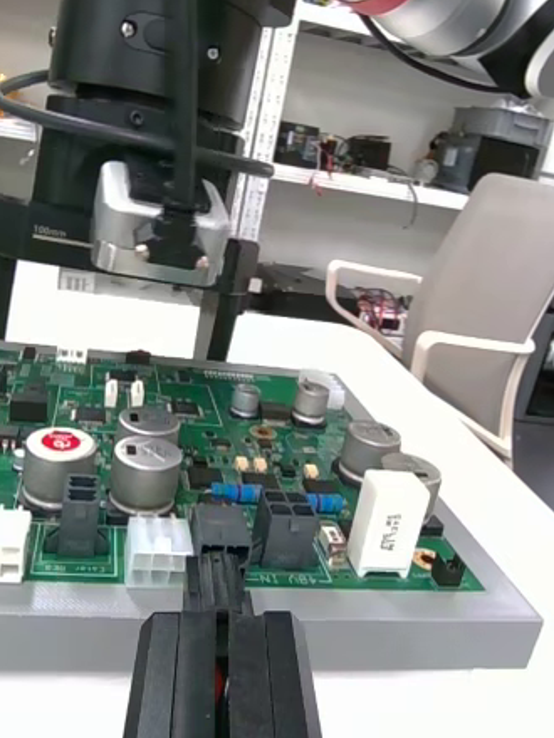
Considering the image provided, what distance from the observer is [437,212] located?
118.10 inches

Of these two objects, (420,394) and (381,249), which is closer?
(420,394)

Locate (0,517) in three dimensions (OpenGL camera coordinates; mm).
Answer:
(-66, -36, -156)

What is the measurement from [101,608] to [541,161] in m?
3.012

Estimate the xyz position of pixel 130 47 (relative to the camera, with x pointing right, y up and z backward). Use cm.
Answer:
(-5.4, 11.9, -23.4)

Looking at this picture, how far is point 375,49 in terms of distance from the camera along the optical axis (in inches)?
108.70

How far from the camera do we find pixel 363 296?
8.744ft

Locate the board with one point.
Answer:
[180,420]

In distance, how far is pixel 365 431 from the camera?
0.233 metres

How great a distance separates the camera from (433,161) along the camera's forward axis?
9.544 feet

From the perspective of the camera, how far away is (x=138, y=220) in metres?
0.198

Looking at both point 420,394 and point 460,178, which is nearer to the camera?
point 420,394

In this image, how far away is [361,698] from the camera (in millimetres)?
179

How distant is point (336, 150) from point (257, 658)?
2749 mm

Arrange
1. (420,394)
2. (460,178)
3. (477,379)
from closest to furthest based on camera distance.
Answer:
(420,394), (477,379), (460,178)

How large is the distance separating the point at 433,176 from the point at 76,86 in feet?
9.280

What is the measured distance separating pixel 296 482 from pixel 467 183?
2765 millimetres

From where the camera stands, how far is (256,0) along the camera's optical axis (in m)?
0.252
